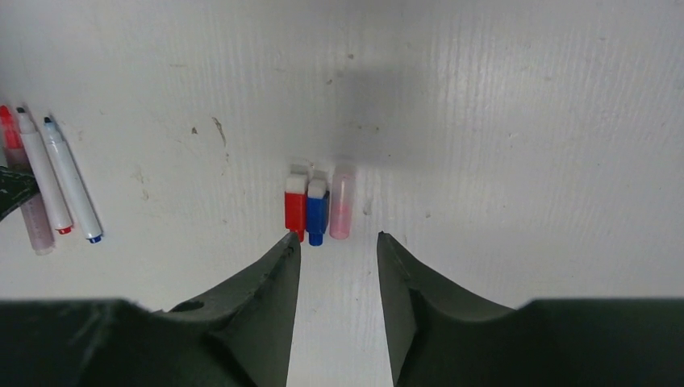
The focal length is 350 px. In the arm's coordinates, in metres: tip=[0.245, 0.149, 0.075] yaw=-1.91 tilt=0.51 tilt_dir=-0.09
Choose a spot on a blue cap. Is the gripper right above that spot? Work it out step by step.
Blue cap: pixel (315, 214)
Where the gripper would land: (354, 190)
Offset right in the picture ≈ -0.021 m
Offset up in the picture ≈ -0.013 m
Picture right, in the arm's axes = (cos(yaw), sin(yaw)) = (cos(-1.91), sin(-1.91)) = (-0.333, -0.943)
Picture up, in the arm's axes = (-sin(yaw), cos(yaw)) = (0.943, -0.333)
Move = offset right × picture right + offset up × picture up = -0.021 × (-0.333, -0.943) + (-0.013) × (0.943, -0.333) = (-0.005, 0.024) m
Target = tip + move = (0.245, 0.149) + (-0.005, 0.024) = (0.240, 0.173) m
Length of the move = √((-0.005)² + 0.024²) = 0.025 m
Lined up (within 0.02 m)? 0.025 ≥ 0.02, so no
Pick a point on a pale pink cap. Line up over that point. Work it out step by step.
Pale pink cap: pixel (342, 211)
Where the gripper would land: (354, 190)
Offset right in the picture ≈ -0.006 m
Offset up in the picture ≈ -0.013 m
Picture right, in the arm's axes = (cos(yaw), sin(yaw)) = (cos(-1.91), sin(-1.91)) = (-0.333, -0.943)
Picture up, in the arm's axes = (-sin(yaw), cos(yaw)) = (0.943, -0.333)
Move = offset right × picture right + offset up × picture up = -0.006 × (-0.333, -0.943) + (-0.013) × (0.943, -0.333) = (-0.010, 0.010) m
Target = tip + move = (0.245, 0.149) + (-0.010, 0.010) = (0.235, 0.159) m
Length of the move = √((-0.010)² + 0.010²) = 0.014 m
Lined up before the move (within 0.02 m)? 0.014 < 0.02, so yes
